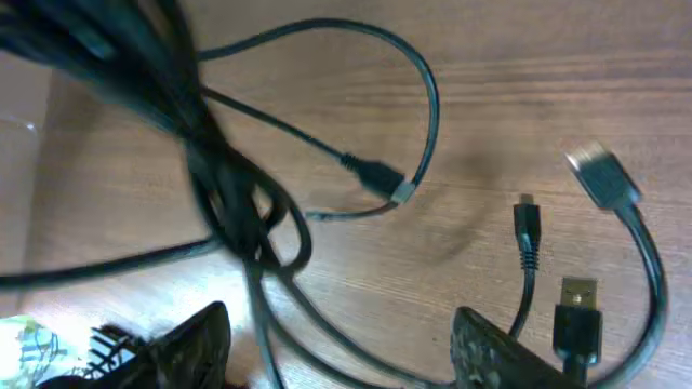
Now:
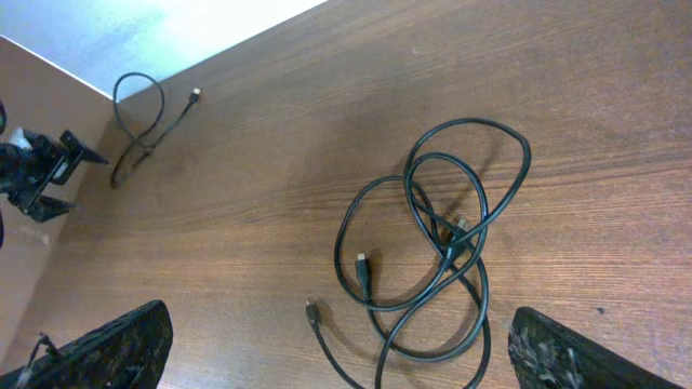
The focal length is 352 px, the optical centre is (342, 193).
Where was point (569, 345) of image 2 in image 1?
on the gripper
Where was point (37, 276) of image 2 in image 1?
[36, 166]
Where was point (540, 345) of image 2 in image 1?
on the gripper
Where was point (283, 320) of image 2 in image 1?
[320, 239]
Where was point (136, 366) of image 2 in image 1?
on the gripper
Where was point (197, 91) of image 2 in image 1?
out of view
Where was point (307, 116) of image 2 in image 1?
out of view
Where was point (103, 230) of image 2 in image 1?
[95, 119]
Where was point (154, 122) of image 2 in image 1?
out of view
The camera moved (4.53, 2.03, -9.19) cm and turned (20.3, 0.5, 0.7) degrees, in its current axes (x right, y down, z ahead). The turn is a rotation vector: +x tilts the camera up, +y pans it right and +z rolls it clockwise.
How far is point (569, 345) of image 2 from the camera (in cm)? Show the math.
In image 1: it moves with the camera, so can't triangulate
Estimated depth ≈ 7.2 cm
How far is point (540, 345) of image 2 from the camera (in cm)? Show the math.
In image 1: it moves with the camera, so can't triangulate
Estimated depth ≈ 8.1 cm
